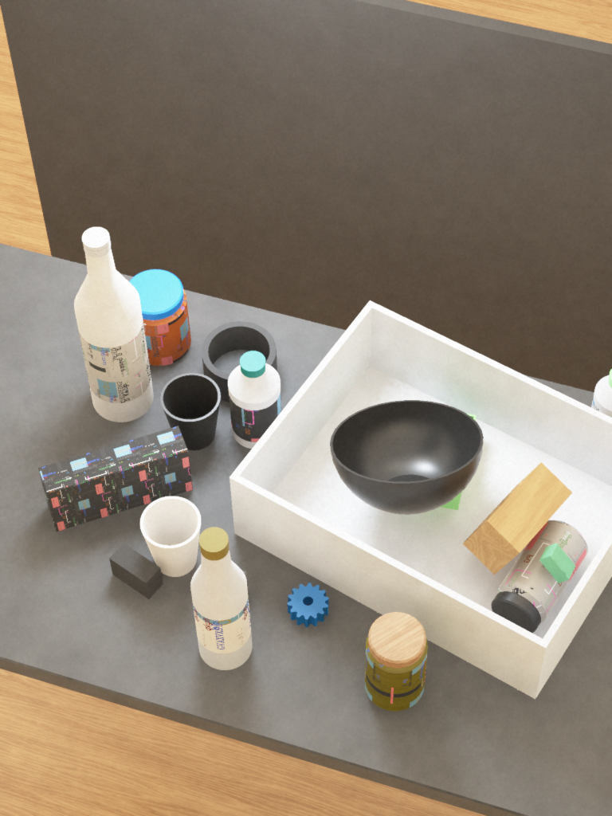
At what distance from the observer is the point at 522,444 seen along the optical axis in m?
2.128

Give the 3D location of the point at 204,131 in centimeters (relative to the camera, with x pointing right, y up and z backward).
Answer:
(-14.9, 40.4, -257.0)

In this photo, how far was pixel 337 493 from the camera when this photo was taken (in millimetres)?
2090

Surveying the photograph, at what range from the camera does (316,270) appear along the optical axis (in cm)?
274.3

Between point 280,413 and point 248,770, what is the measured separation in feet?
3.236

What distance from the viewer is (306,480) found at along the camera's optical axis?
210.2 centimetres

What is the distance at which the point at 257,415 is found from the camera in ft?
6.810

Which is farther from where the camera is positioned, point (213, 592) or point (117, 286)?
point (117, 286)

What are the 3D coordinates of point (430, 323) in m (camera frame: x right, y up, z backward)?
(0.196, 0.132, -2.757)

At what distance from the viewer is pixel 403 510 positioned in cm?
195.1

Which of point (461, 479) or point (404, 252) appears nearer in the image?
point (461, 479)

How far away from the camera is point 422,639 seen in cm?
184.9

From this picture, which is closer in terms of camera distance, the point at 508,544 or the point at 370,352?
the point at 508,544

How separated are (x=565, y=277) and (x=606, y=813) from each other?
0.946 metres

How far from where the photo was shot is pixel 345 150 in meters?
2.504

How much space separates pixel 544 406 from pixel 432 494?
0.209 metres
